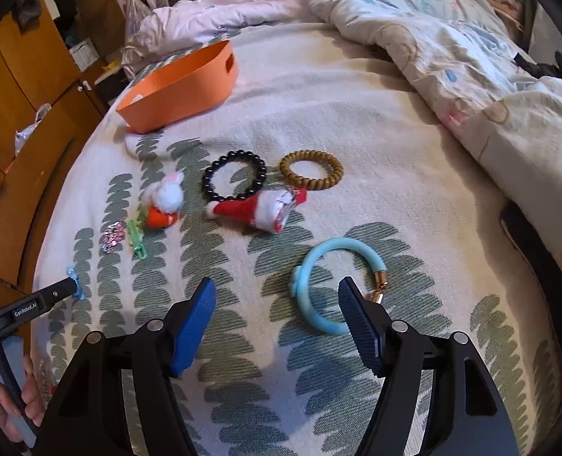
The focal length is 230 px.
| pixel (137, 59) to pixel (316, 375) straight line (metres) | 1.003 |
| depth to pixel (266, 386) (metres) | 0.113 |
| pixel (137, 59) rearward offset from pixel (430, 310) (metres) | 0.426 |
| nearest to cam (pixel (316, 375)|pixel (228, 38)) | pixel (316, 375) |
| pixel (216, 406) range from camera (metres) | 0.112 |
